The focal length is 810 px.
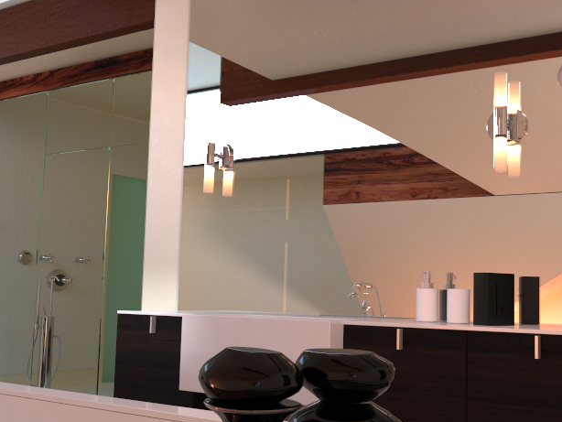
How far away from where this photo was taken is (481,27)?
2.85 metres

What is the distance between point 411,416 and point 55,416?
41.1 inches

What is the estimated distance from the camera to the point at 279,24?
3366 mm

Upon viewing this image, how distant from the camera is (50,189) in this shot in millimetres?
5711

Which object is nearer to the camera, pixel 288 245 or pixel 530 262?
pixel 530 262

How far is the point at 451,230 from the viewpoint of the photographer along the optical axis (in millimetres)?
2800

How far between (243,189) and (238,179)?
5 centimetres

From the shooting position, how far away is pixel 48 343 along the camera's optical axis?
554cm

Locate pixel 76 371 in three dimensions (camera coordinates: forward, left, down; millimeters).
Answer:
(5356, 1365, 1068)

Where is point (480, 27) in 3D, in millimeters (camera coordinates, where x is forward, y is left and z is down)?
(2848, -693, -638)

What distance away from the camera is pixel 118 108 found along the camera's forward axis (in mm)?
5412

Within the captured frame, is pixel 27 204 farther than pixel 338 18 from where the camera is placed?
Yes

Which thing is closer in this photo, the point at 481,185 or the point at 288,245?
the point at 481,185

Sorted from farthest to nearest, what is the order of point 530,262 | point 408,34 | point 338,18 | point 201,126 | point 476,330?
1. point 201,126
2. point 338,18
3. point 408,34
4. point 530,262
5. point 476,330

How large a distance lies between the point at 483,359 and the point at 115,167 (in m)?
3.54

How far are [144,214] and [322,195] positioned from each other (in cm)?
227

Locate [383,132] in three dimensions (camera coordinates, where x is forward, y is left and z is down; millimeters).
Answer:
(3006, -375, -290)

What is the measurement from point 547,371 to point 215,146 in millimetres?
1744

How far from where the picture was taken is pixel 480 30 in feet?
9.34

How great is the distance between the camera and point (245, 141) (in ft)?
11.1

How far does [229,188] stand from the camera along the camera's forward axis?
11.1 ft

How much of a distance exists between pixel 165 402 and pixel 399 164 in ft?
4.04

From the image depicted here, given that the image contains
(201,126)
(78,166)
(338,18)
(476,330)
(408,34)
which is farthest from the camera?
(78,166)
